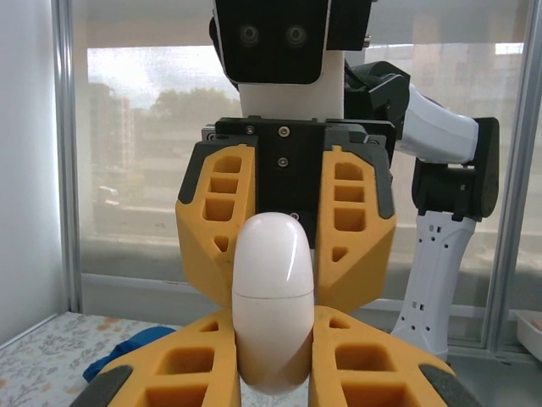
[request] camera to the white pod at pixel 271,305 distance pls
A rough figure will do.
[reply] It's 74 mm away.
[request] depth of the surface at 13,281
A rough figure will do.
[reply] Maybe 732 mm.
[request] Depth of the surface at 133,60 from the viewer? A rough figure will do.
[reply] Somewhere near 817 mm.
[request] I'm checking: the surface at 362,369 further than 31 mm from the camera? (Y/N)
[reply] Y
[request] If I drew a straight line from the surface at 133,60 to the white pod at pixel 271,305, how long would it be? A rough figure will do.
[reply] That's roughly 897 mm.
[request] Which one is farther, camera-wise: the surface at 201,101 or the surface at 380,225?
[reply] The surface at 201,101 sits farther back.
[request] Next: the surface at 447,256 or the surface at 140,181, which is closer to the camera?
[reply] Looks like the surface at 447,256.
